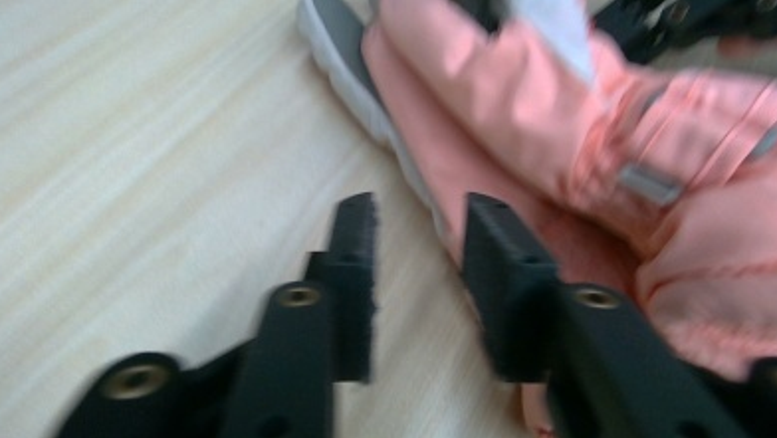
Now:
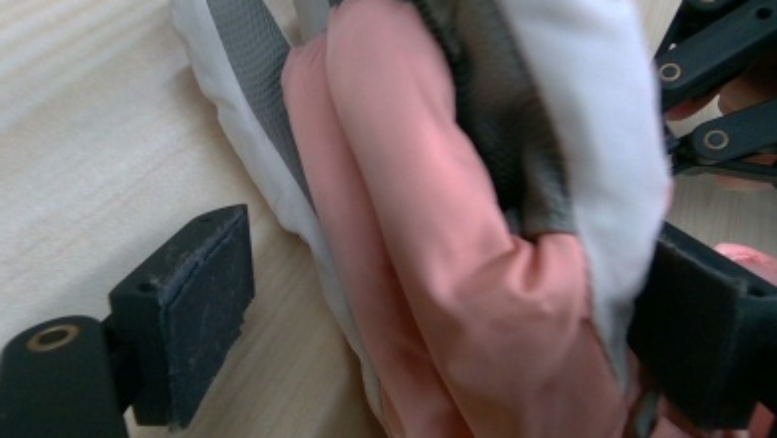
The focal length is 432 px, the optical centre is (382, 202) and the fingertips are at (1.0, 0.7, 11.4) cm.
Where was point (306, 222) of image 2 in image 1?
[388, 128]
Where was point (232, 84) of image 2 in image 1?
[337, 57]
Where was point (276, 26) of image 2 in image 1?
[359, 19]
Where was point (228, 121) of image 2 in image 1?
[336, 81]
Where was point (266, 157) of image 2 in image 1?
[359, 94]
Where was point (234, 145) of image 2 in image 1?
[341, 95]
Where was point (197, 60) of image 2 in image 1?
[315, 48]
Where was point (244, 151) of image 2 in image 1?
[346, 97]
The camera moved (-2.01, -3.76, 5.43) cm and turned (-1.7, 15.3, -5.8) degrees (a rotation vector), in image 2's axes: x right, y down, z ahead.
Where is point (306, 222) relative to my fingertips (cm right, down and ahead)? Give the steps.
Same point in image 1: (388, 128)
Lens distortion: small
With the camera's turn undone = (388, 128) rotated by (1.7, -15.3, 5.8) degrees = (279, 107)
Parallax in y = 107 − 222 = -115 px
Pixels from centre = 107 − 202 = -95 px
Depth = (focal length × move down − pixels from centre × move ahead) / parallax = (432 × (-3.76) − (-95) × 5.43) / (-115) = (-1624.32 − (-515.85)) / (-115) = -1108.47 / (-115) = 9.6 cm
Right of the camera = (x − centre x) × depth / focal length = (306 − 382) × 9.6 / 432 = -1.7 cm
Down from the camera = (y − centre y) × depth / focal length = (222 − 202) × 9.6 / 432 = 0.4 cm
Offset = (right, down, depth) − fingertips = (-1.7, 0.4, 9.6) − (1.0, 0.7, 11.4) = (-2.7, -0.3, -1.8) cm
Would the fingertips close on that exact spot? maybe
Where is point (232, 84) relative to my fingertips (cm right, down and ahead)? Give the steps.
Same point in image 1: (337, 57)
Lens distortion: small
With the camera's turn undone = (337, 57) rotated by (1.7, -15.3, 5.8) degrees = (230, 23)
Parallax in y = 23 − 84 = -61 px
Pixels from centre = 23 − 202 = -179 px
Depth = (focal length × move down − pixels from centre × move ahead) / parallax = (432 × (-3.76) − (-179) × 5.43) / (-61) = (-1624.32 − (-971.97)) / (-61) = -652.35 / (-61) = 10.7 cm
Right of the camera = (x − centre x) × depth / focal length = (232 − 382) × 10.7 / 432 = -3.7 cm
Down from the camera = (y − centre y) × depth / focal length = (84 − 202) × 10.7 / 432 = -2.9 cm
Offset = (right, down, depth) − fingertips = (-3.7, -2.9, 10.7) − (1.0, 0.7, 11.4) = (-4.7, -3.6, -0.7) cm
Would the fingertips close on that exact spot? no
